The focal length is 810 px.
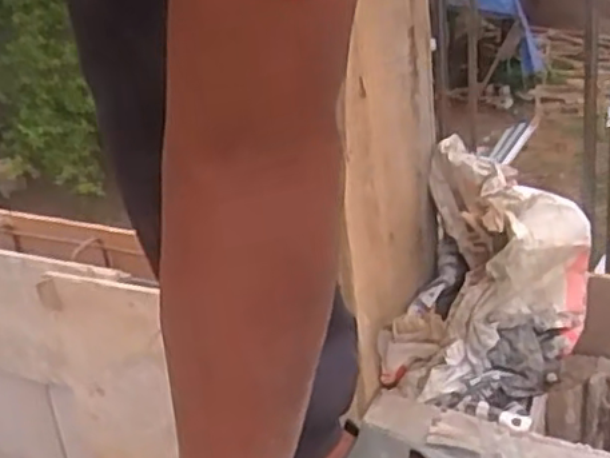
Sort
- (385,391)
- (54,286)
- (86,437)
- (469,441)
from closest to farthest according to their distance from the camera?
(469,441)
(385,391)
(54,286)
(86,437)

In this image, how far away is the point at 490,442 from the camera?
2.070 ft

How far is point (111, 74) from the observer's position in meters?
0.462

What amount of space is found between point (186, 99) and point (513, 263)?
421 millimetres

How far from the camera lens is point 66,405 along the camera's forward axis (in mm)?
1285

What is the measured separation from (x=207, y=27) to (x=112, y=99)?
195mm

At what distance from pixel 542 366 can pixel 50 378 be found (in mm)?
824

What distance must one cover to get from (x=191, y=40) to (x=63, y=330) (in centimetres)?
93.1

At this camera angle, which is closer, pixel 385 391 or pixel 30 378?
pixel 385 391

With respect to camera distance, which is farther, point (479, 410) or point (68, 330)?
point (68, 330)

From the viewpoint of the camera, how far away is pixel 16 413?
1285mm

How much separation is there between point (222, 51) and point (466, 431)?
45.0cm

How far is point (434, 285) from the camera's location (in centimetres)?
75.0

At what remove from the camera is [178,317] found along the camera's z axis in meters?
0.365

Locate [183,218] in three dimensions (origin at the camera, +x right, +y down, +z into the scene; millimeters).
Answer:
(-50, -5, 346)

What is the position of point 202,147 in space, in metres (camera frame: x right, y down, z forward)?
(-0.039, -0.031, 0.318)

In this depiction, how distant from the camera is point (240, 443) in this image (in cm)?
36.1

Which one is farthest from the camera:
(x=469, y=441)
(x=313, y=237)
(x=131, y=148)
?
(x=469, y=441)

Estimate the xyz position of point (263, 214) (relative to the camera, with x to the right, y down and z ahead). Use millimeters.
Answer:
(-16, -6, 324)

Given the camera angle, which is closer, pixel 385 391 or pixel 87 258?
pixel 385 391

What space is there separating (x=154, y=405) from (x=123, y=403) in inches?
1.82

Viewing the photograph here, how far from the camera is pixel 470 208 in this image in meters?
0.717

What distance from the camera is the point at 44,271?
1132mm
